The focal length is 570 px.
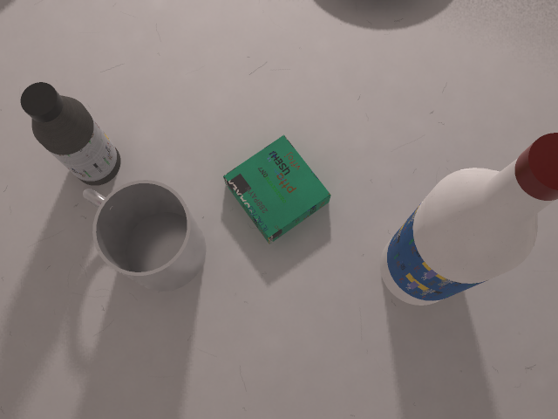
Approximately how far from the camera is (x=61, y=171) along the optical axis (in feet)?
1.969

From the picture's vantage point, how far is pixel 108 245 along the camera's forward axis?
0.511 m

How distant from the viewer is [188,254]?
0.499m

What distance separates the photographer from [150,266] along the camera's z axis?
1.863 ft

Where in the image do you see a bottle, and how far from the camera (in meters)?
(71, 134), 0.488 meters

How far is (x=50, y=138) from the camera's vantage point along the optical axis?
0.485 metres

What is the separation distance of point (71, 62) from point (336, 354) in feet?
1.407

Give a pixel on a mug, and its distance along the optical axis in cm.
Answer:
[147, 234], 57.7 cm

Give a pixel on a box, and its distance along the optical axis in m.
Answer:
[276, 188], 0.564 m

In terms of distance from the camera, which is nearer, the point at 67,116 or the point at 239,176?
the point at 67,116

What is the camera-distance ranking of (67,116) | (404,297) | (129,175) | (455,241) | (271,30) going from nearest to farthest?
(455,241) < (67,116) < (404,297) < (129,175) < (271,30)

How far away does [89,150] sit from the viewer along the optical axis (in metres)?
0.522

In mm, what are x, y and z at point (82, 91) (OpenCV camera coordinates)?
(-218, -131, 625)

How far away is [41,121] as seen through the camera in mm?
464

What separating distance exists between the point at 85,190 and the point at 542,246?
446mm

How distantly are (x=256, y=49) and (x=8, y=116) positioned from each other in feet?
0.931

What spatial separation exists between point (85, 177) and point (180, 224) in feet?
0.350

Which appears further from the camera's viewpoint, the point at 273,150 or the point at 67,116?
the point at 273,150

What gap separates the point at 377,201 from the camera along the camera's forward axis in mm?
589

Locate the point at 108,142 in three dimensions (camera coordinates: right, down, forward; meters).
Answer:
(-0.169, -0.066, 0.561)
